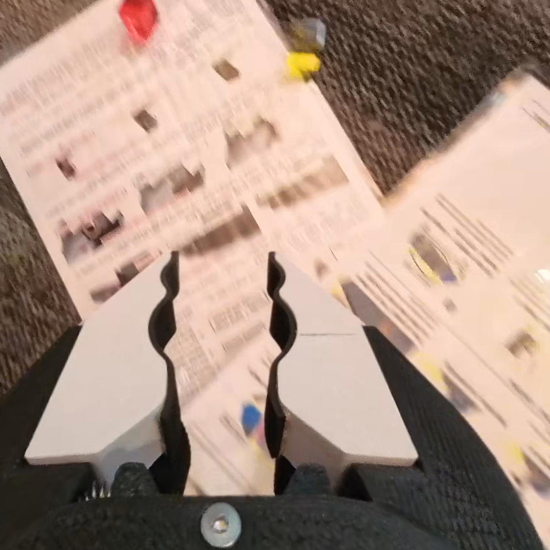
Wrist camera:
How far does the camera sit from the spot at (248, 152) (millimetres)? 313 mm.
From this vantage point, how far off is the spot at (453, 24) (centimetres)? 32.9 cm.
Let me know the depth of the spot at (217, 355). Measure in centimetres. 29.6 cm.
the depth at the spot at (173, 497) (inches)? 2.0 in.
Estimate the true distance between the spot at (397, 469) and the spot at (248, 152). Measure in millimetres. 292 mm.
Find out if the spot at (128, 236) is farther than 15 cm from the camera Yes.
